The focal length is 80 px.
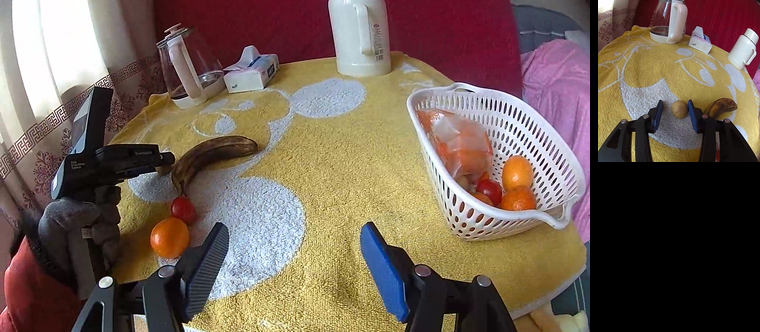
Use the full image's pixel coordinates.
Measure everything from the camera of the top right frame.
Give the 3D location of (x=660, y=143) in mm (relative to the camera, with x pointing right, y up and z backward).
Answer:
(-25, -91, -82)

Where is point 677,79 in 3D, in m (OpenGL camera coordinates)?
(-0.003, 0.003, -0.165)

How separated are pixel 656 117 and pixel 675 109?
0.121ft

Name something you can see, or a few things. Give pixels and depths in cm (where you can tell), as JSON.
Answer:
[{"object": "small round brown fruit", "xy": [679, 109], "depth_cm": 10.6}, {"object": "browned banana", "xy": [721, 108], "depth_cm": 11.7}, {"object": "glass kettle", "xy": [668, 22]}, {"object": "tissue pack", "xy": [699, 39], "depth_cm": 26.0}, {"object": "white thermos", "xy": [743, 48]}]

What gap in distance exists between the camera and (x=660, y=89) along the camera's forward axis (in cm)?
14.0

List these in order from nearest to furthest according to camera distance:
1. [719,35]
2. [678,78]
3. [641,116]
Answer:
[641,116]
[678,78]
[719,35]

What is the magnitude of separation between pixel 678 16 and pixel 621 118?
10.08 inches

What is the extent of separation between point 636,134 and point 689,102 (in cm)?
8.6

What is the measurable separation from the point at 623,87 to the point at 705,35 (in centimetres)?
75.1

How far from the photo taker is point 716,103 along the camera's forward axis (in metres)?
0.12

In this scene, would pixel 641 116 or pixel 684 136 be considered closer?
pixel 641 116

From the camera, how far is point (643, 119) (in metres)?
0.07

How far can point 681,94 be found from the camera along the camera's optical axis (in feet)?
0.47

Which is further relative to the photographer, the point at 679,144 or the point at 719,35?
the point at 719,35

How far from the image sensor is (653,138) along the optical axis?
8.4 centimetres

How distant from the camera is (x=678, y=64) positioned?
0.627 ft

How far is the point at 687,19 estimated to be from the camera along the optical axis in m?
0.53

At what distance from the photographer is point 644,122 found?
6.4 centimetres
